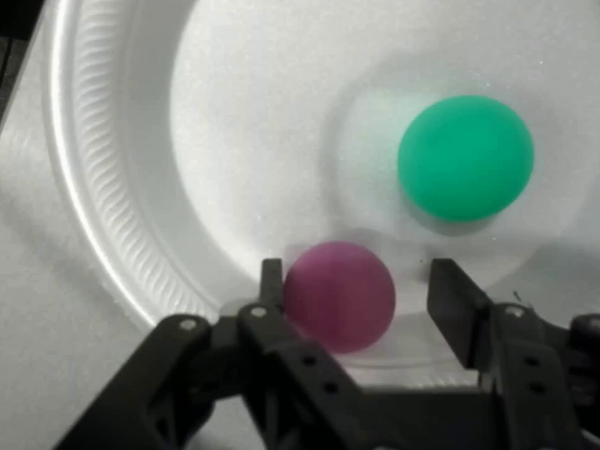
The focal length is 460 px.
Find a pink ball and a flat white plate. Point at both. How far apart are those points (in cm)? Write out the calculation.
Pink ball: at (340, 297), depth: about 16.1 cm
Flat white plate: at (102, 162), depth: about 16.3 cm
Difference in the image plane: about 9.7 cm
Depth difference = 16.3 - 16.1 = 0.2 cm
Straight-line distance = sqrt(difference in the image plane^2 + depth difference^2) = sqrt(9.7^2 + 0.2^2) = 9.7 cm
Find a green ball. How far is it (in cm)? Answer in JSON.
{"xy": [465, 159], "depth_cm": 13.8}
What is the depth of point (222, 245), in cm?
18.7
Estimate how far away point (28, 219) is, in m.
0.195
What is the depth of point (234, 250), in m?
0.187
